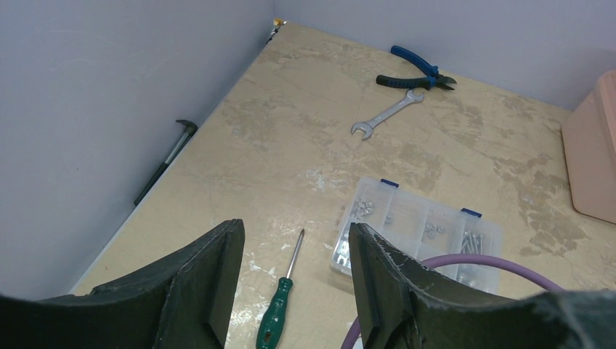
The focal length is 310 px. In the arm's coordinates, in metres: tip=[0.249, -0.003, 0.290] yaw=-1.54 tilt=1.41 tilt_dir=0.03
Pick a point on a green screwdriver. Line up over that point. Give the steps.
Green screwdriver: at (272, 321)
Spot straight below the gripper: (295, 317)
Error right in the image ≈ -0.026 m
Error up in the image ≈ -0.008 m
Image right, in the arm's axes = (cos(yaw), sin(yaw)) = (cos(-1.54), sin(-1.54)) = (0.031, -1.000)
Image up, in the arm's axes = (-sin(yaw), cos(yaw)) = (1.000, 0.031)
Move = error right * image right + error up * image up = -0.026 * (0.031, -1.000) + (-0.008) * (1.000, 0.031) = (-0.009, 0.026) m
New position = tip + move = (0.249, -0.003) + (-0.009, 0.026) = (0.240, 0.023) m
Length of the move = sqrt((-0.009)^2 + 0.026^2) = 0.028 m
Already lined up (within 0.02 m)? 0.028 >= 0.02, so no
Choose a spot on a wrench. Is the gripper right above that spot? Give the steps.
Wrench: at (366, 126)
Spot straight below the gripper: (295, 317)
Error right in the image ≈ 0.111 m
Error up in the image ≈ 0.303 m
Image right, in the arm's axes = (cos(yaw), sin(yaw)) = (cos(-1.54), sin(-1.54)) = (0.031, -1.000)
Image up, in the arm's axes = (-sin(yaw), cos(yaw)) = (1.000, 0.031)
Move = error right * image right + error up * image up = 0.111 * (0.031, -1.000) + 0.303 * (1.000, 0.031) = (0.306, -0.102) m
New position = tip + move = (0.249, -0.003) + (0.306, -0.102) = (0.555, -0.105) m
Length of the move = sqrt(0.306^2 + (-0.102)^2) = 0.323 m
Lined up (within 0.02 m)? 0.323 >= 0.02, so no
